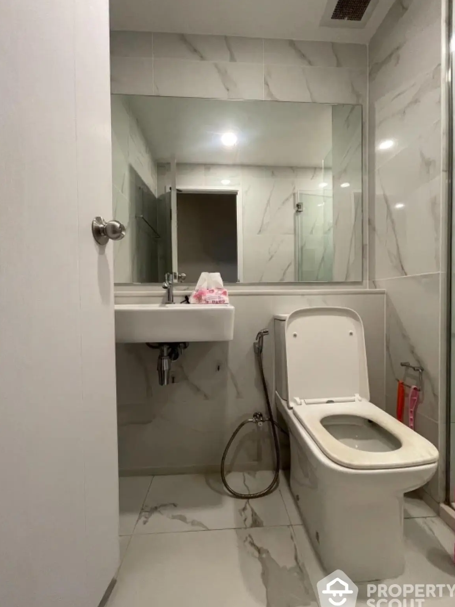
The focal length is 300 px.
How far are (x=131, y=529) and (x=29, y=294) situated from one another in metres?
1.04

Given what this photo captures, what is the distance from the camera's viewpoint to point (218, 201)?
1.55 m

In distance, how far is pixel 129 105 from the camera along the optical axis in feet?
4.99

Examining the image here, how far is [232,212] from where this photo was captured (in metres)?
1.56

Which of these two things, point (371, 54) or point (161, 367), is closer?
point (161, 367)

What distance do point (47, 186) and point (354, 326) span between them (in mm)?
1243

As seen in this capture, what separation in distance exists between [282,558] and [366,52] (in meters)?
2.30

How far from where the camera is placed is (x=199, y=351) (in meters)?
1.43

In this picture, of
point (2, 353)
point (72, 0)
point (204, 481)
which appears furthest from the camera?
point (204, 481)

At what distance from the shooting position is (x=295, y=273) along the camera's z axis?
1572mm

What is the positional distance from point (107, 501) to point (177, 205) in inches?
49.9

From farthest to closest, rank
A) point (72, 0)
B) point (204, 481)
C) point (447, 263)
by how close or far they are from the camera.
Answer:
point (204, 481), point (447, 263), point (72, 0)

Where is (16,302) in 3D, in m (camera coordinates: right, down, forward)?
(-0.34, 0.00, 0.48)

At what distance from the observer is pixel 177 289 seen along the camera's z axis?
1.52m

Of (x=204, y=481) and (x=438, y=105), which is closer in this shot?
(x=438, y=105)

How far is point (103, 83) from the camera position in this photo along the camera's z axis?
0.79 metres

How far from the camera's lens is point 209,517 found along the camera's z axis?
1.15 m

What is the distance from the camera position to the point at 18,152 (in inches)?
19.2

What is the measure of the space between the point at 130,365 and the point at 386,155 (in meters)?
1.59

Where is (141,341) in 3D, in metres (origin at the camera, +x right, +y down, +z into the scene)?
(-0.32, 0.14, 1.10)

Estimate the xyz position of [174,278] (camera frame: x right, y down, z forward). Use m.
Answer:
(-0.27, -0.13, 1.51)

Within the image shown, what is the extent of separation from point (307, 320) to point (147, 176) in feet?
3.53

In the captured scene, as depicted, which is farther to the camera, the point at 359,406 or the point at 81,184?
the point at 359,406
